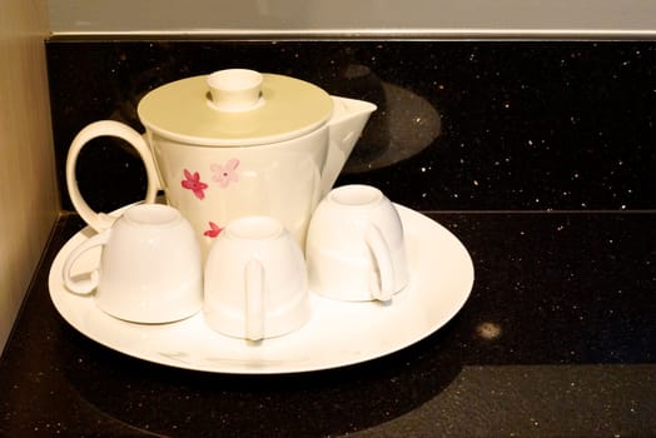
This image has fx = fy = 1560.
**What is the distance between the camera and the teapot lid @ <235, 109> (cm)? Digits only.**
117.1

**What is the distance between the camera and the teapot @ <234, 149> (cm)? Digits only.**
112.5

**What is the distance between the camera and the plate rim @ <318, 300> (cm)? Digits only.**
118.2

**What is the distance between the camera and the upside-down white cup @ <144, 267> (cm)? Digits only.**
112.2

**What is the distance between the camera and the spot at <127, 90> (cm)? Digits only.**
131.1

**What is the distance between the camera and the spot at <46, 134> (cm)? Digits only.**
131.1

